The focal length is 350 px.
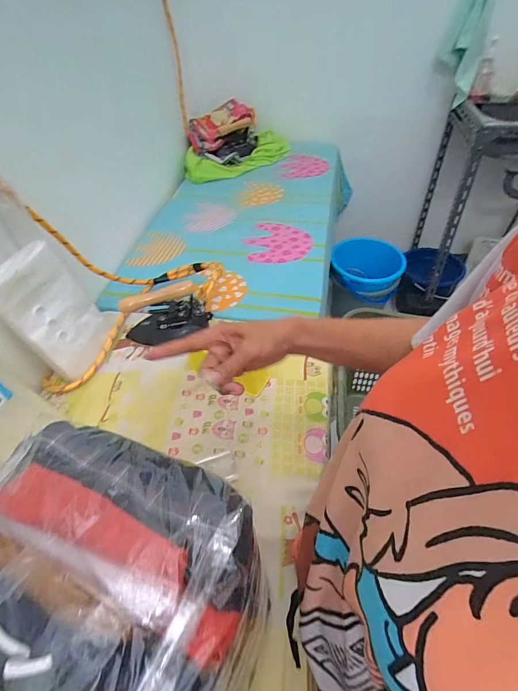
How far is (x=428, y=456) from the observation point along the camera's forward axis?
0.22m

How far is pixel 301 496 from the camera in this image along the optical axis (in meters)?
0.58

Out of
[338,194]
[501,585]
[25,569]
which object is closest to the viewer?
[501,585]

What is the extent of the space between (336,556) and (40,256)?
2.227 ft

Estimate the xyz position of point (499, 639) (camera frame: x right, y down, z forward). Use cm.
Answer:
(10.7, 13.1, 15.7)

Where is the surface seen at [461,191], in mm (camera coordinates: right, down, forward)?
(780, -593, 1359)

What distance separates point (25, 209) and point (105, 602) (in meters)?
0.69

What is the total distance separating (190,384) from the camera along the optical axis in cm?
74.2

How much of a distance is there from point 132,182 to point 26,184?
15.17 inches

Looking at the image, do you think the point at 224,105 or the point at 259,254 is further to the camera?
the point at 224,105

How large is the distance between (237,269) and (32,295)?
51.4 cm

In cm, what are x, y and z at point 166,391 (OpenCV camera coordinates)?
(-19.4, 9.6, 73.6)

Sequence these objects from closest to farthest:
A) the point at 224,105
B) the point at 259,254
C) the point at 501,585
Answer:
the point at 501,585 < the point at 259,254 < the point at 224,105

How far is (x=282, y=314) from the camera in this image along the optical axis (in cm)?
88.9

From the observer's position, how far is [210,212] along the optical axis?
128.1 cm

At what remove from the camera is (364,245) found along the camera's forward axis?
159.5 cm

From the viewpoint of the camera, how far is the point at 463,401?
21.5cm

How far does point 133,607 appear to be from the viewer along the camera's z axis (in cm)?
21.9

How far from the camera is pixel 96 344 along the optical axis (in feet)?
2.66

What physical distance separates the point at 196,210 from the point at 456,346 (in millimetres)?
1200

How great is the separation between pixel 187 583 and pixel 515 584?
0.598 feet

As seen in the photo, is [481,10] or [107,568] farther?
[481,10]
